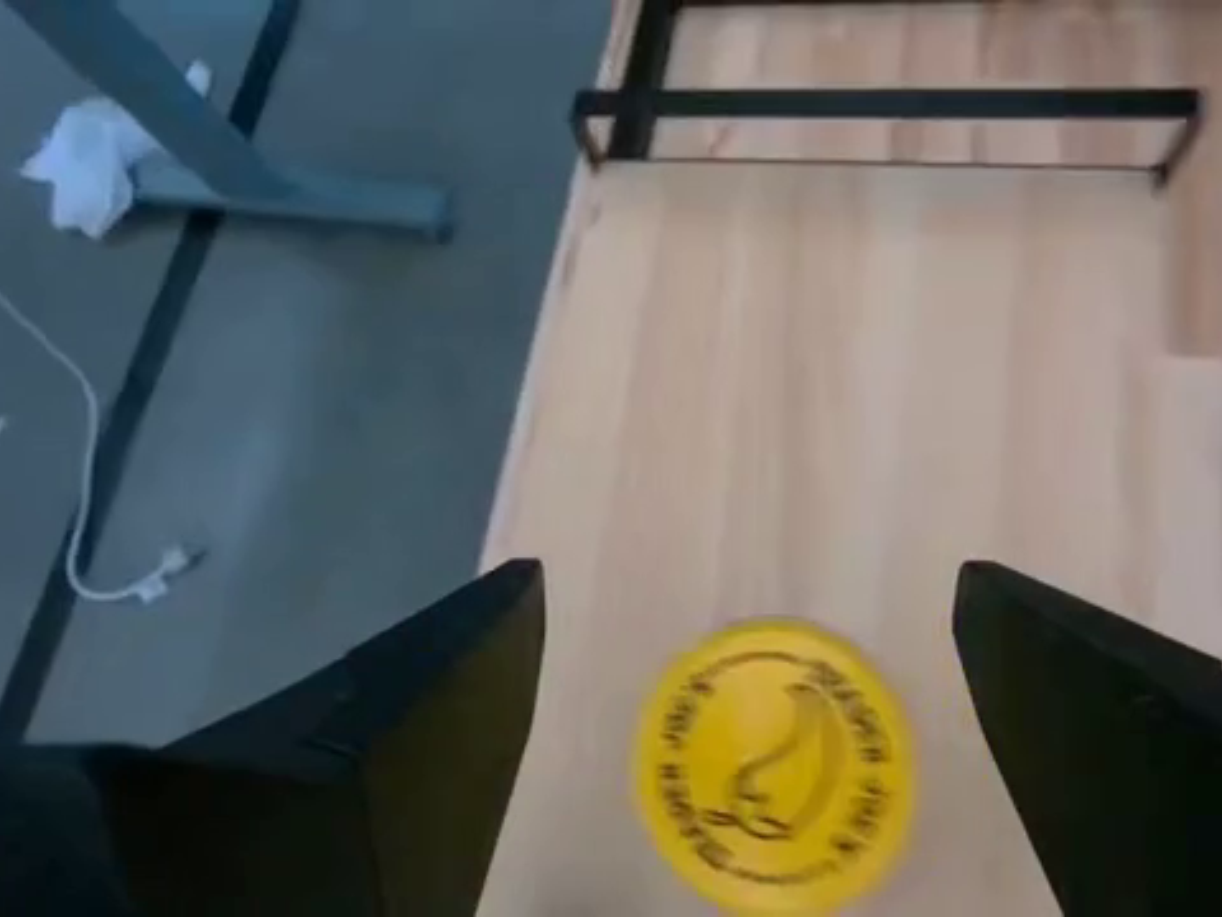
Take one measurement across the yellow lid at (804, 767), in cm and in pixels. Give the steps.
Real size ≈ 4.6 cm
Edges: (637, 767), (915, 767)
Apparent size = 915 - 637 = 278 px
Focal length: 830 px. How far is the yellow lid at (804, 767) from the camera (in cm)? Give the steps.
Distance = focal length × real size / apparent size = 830 × 4.6 / 278 = 13.7 cm
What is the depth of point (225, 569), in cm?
126.0
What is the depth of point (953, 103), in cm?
45.2
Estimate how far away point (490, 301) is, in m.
1.336
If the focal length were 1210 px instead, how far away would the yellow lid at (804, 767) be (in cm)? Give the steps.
Distance = focal length × real size / apparent size = 1210 × 4.6 / 278 = 20.0 cm
